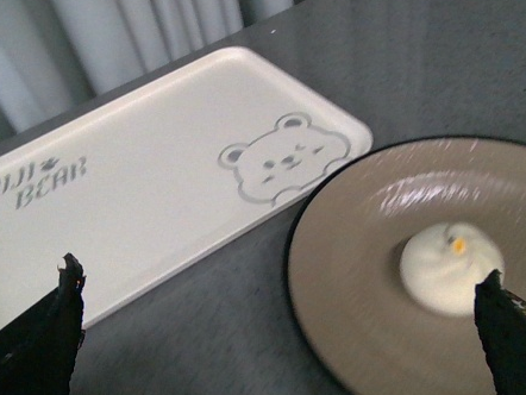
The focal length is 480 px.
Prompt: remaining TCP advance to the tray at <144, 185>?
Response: approx. 13.2 in

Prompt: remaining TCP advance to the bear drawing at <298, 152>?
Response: approx. 13.3 in

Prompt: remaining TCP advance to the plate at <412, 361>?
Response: approx. 4.3 in

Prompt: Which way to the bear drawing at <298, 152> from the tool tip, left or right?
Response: right

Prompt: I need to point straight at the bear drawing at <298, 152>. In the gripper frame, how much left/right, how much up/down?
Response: right: 2.2 in / down: 4.7 in

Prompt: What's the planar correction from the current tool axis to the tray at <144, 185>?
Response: left: 3.6 in / down: 6.0 in

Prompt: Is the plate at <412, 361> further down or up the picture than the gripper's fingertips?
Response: down

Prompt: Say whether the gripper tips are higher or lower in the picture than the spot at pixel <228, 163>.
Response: lower

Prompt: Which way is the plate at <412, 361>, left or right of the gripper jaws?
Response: right

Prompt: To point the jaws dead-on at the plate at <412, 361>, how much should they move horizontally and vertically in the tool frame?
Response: right: 3.8 in / down: 5.8 in

